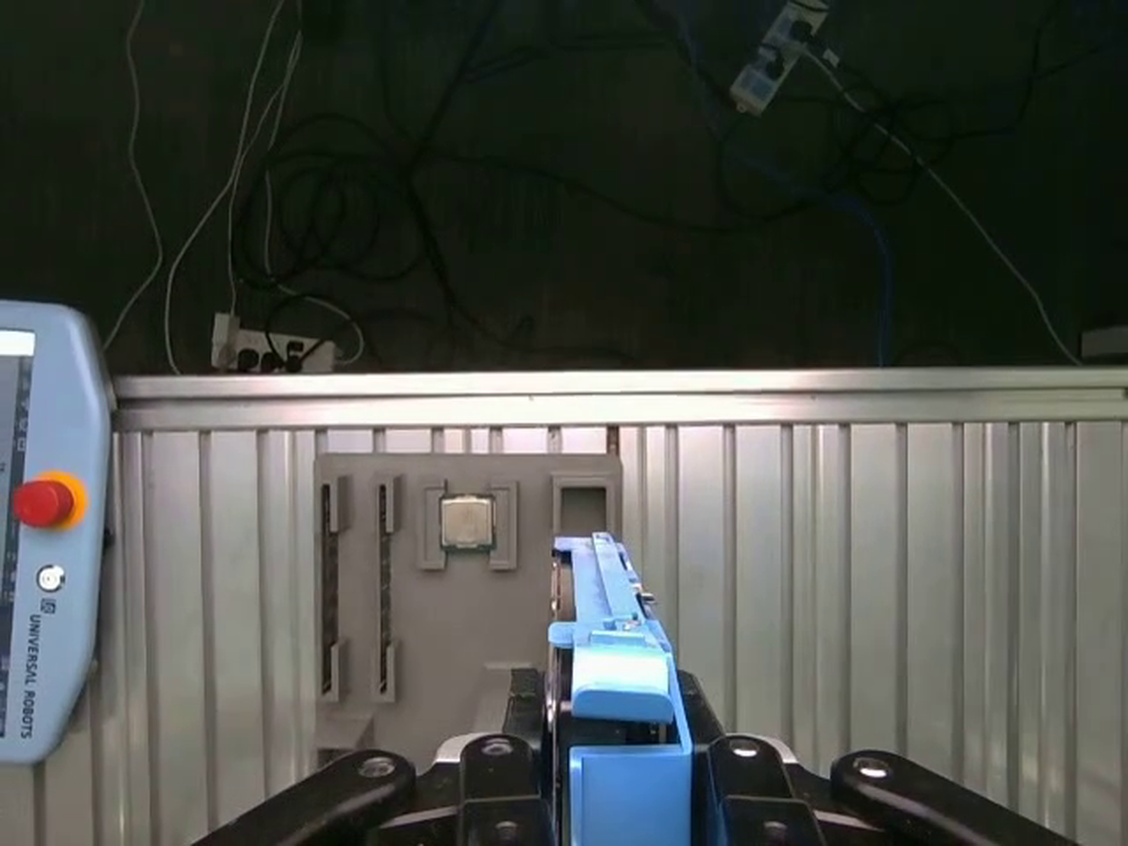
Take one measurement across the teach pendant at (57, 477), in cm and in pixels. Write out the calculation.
Actual span ≈ 28.2 cm
Edges: (57, 305), (57, 744)
Span in the image = 744 - 305 = 439 px
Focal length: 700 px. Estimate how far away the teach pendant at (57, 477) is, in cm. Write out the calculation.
Depth = focal length × actual span / span in the image = 700 × 28.2 / 439 = 45.0 cm
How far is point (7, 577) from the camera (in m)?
0.439
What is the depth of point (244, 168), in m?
1.310
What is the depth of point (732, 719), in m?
0.481
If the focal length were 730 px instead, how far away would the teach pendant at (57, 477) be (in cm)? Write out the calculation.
Depth = focal length × actual span / span in the image = 730 × 28.2 / 439 = 46.9 cm
